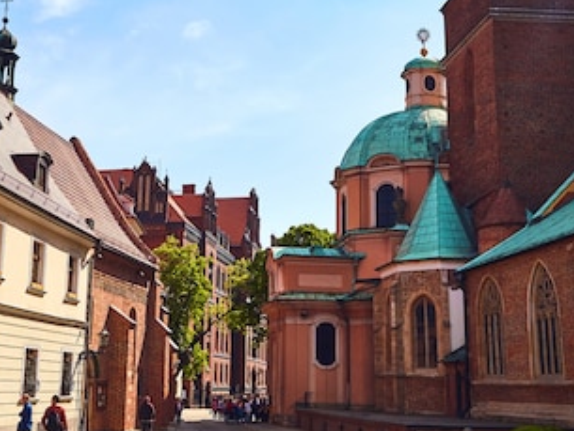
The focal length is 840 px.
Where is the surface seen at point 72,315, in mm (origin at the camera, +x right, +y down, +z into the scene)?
(-6980, 3248, 26754)

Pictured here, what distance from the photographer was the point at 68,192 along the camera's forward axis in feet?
96.2

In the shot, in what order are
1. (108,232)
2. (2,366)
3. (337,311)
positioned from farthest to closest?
(337,311)
(108,232)
(2,366)

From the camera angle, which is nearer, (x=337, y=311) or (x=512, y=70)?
(x=512, y=70)

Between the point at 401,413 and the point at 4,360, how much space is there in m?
17.2

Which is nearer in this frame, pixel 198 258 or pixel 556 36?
pixel 556 36

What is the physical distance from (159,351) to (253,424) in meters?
13.0

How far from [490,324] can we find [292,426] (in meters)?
16.9

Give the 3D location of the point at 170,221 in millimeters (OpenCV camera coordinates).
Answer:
(-9574, 463, 67974)

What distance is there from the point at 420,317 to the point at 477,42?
11318 mm

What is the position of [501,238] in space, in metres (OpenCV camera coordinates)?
(7.74, 0.82, 31.28)

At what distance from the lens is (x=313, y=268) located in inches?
1756

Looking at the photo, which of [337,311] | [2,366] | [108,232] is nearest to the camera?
[2,366]

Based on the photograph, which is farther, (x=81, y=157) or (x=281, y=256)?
(x=281, y=256)

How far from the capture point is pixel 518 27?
109 ft

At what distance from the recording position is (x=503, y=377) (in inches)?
1068

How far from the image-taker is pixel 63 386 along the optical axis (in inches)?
1018

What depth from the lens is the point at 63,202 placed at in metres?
27.1

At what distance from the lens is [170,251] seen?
49.3 meters

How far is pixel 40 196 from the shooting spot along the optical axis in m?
24.4

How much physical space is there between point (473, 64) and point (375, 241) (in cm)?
1280

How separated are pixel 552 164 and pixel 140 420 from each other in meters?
18.1

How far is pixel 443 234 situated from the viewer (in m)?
34.2
